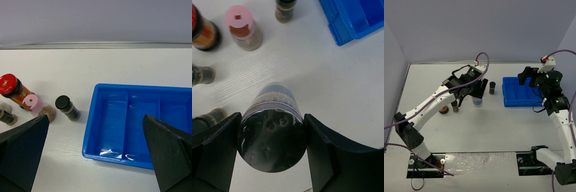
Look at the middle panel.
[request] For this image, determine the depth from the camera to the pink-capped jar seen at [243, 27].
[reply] The estimated depth of the pink-capped jar seen at [243, 27] from the camera is 25.1 cm.
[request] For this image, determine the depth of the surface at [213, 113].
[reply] The estimated depth of the surface at [213, 113] from the camera is 31.4 cm.
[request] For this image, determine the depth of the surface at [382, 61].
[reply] The estimated depth of the surface at [382, 61] from the camera is 38.8 cm.
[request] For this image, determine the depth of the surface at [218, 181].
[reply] The estimated depth of the surface at [218, 181] from the camera is 8.6 cm.
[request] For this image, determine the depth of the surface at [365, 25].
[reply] The estimated depth of the surface at [365, 25] from the camera is 36.9 cm.
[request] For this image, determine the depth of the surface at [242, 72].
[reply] The estimated depth of the surface at [242, 72] from the camera is 35.9 cm.
